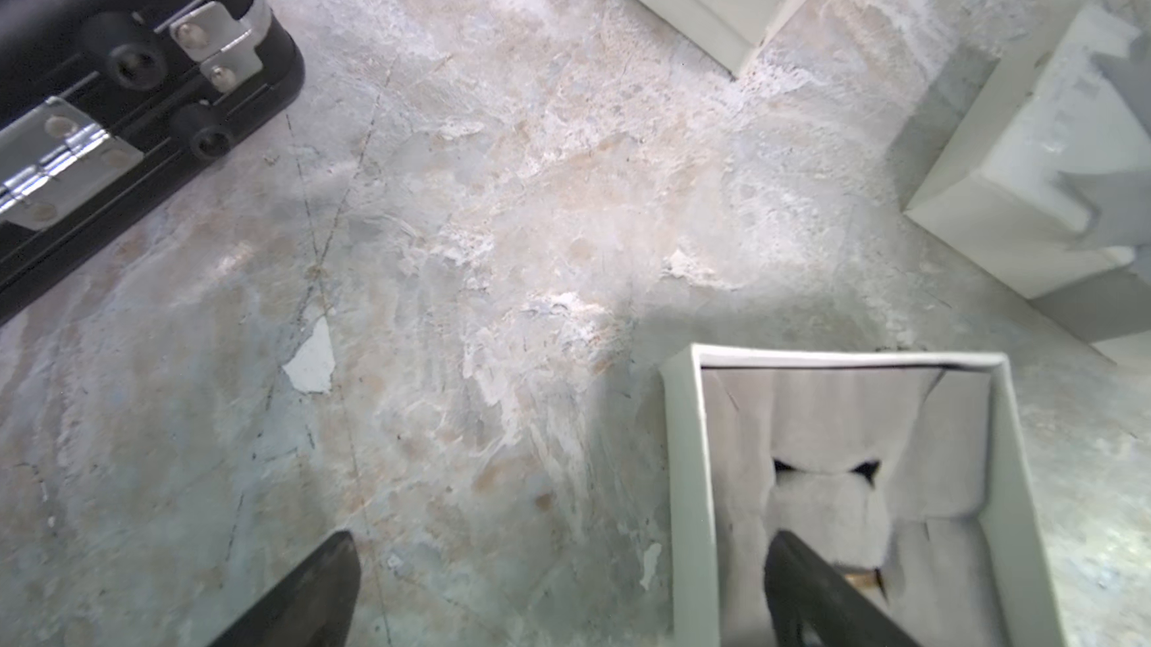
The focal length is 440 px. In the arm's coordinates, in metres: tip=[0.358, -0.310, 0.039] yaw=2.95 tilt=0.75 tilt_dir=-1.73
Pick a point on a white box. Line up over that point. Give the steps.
White box: pixel (1011, 526)
Going straight down, the gripper lands at: (565, 518)
Offset right in the picture ≈ 0.096 m
Offset up in the picture ≈ 0.003 m
Picture right, in the arm's axes = (cos(yaw), sin(yaw)) = (cos(2.95), sin(2.95)) = (-0.982, 0.190)
Picture up, in the arm's axes = (-sin(yaw), cos(yaw)) = (-0.190, -0.982)
Move = offset right × picture right + offset up × picture up = 0.096 × (-0.982, 0.190) + 0.003 × (-0.190, -0.982) = (-0.095, 0.015) m
Target = tip + move = (0.358, -0.310) + (-0.095, 0.015) = (0.263, -0.295) m
Distance to move = √((-0.095)² + 0.015²) = 0.096 m
Lined up already (within 0.02 m)? 0.096 ≥ 0.02, so no
